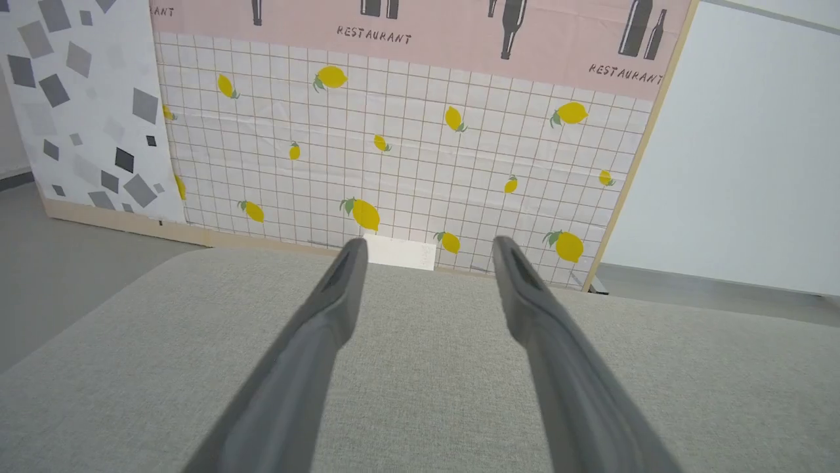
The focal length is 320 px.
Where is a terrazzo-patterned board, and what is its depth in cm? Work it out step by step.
Position in the image: (433, 120)
Edges: (170, 144), (639, 144)
Apparent size = 639 - 170 = 469 px
True size: about 127.5 cm
Distance from the camera = focal length * true size / apparent size = 320 * 127.5 / 469 = 87.0 cm
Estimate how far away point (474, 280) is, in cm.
42.5
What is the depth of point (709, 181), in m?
1.001
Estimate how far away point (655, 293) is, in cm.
112.1
